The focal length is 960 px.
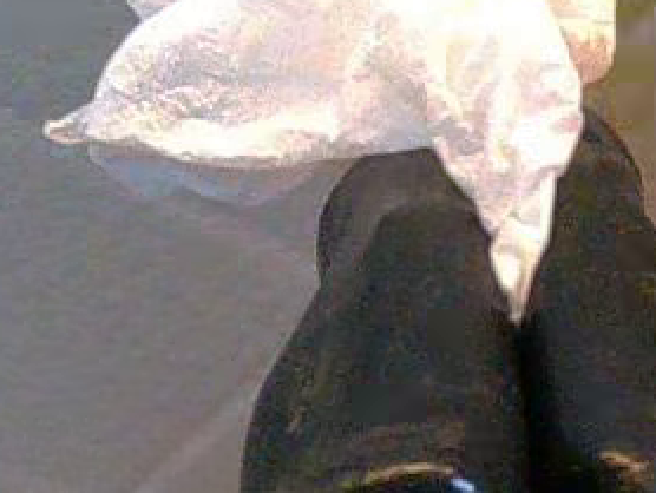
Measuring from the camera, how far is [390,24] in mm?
82

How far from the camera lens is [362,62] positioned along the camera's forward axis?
0.085 m

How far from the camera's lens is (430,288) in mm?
60

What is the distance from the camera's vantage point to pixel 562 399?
2.21 inches

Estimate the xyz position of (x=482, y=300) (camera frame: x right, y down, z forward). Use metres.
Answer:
(0.010, 0.004, 0.060)

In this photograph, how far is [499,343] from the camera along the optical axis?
5.8 centimetres

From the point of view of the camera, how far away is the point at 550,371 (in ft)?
0.188

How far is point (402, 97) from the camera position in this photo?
0.080 meters

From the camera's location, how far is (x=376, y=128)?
83mm

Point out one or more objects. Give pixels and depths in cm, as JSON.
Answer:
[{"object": "tissue", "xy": [383, 27], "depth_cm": 8.3}]

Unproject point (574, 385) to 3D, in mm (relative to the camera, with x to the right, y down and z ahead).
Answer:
(15, 9, 56)
